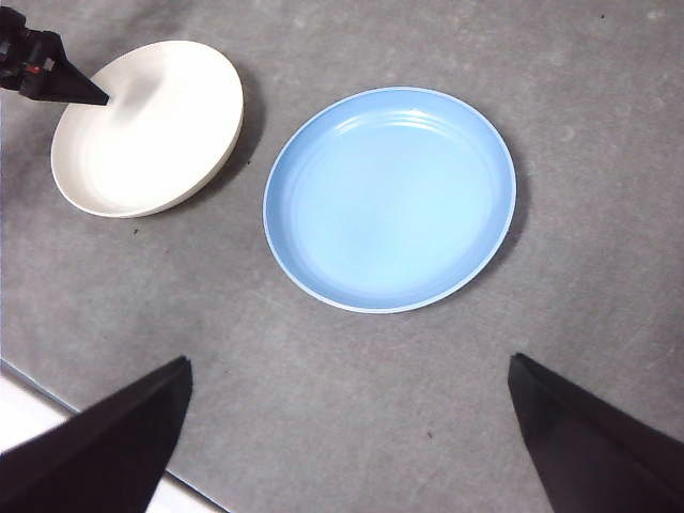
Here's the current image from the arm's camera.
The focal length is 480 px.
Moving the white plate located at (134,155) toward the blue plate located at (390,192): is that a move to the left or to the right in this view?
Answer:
Right
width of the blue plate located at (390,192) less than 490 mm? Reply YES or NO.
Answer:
YES
